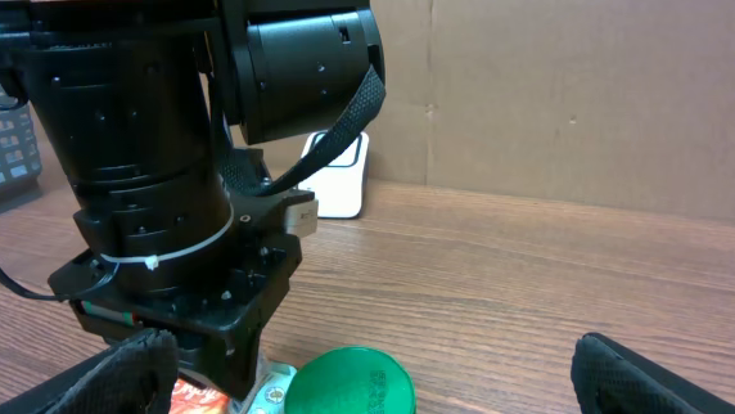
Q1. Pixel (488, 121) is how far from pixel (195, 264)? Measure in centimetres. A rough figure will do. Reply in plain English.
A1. Approximately 49 centimeters.

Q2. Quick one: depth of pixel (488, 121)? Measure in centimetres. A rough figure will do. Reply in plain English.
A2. About 58 centimeters.

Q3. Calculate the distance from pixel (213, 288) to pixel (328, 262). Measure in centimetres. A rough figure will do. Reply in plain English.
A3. Best guess: 28 centimeters.

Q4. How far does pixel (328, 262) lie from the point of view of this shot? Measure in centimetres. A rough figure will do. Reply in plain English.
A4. The camera is 46 centimeters from pixel (328, 262).

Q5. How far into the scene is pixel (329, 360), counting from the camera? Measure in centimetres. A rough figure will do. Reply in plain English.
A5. It's roughly 23 centimeters from the lens.

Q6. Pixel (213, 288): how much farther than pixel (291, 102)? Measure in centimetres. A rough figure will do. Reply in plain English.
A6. Pixel (213, 288) is farther by 3 centimeters.

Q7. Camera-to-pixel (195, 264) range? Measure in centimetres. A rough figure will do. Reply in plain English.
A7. It's roughly 18 centimeters from the lens.

